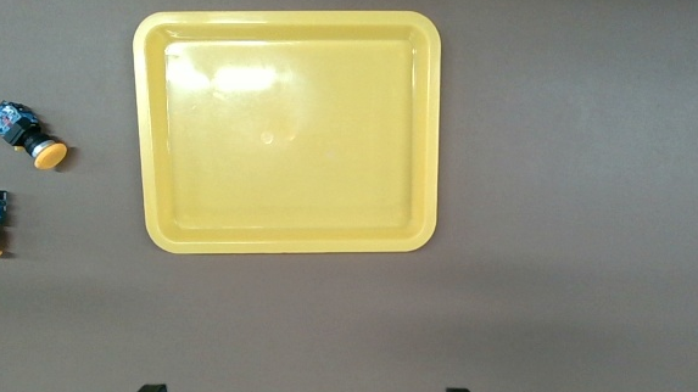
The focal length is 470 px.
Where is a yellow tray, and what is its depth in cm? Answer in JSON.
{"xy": [288, 124], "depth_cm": 55.0}
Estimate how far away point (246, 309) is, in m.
0.585
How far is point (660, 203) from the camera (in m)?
0.572
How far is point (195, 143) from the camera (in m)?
0.552
